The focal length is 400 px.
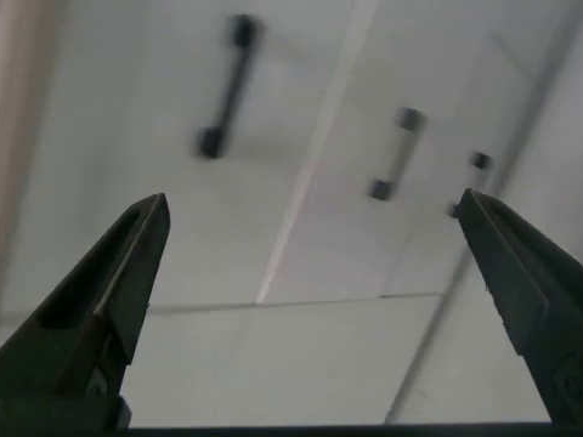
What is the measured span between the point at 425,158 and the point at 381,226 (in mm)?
106

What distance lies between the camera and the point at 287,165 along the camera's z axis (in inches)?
14.64

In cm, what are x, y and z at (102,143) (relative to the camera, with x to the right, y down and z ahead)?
(-12.8, -5.0, 26.5)

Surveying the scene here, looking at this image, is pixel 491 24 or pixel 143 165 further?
pixel 491 24

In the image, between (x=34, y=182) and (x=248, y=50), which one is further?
(x=248, y=50)

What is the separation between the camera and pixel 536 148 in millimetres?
745

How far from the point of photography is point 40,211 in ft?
0.829

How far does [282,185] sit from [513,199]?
0.583 m

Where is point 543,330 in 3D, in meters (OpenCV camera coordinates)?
(0.055, 0.025, 0.086)

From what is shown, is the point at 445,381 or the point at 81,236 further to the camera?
the point at 445,381

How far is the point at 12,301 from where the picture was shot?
10.23 inches

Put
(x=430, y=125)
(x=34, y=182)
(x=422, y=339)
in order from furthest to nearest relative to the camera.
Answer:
(x=422, y=339) → (x=430, y=125) → (x=34, y=182)

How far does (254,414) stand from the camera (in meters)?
0.475

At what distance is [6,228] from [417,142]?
1.385ft

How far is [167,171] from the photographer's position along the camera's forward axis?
301 mm

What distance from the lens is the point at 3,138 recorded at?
22.9cm

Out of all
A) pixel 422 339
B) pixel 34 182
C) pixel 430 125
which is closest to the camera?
pixel 34 182

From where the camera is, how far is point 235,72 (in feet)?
1.008

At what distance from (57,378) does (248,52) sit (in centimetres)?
28.8

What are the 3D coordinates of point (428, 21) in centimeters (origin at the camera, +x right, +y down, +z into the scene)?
(14.7, -21.2, 42.7)

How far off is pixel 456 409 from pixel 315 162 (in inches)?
25.13

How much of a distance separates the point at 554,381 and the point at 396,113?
1.291ft

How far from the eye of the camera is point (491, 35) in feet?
1.699
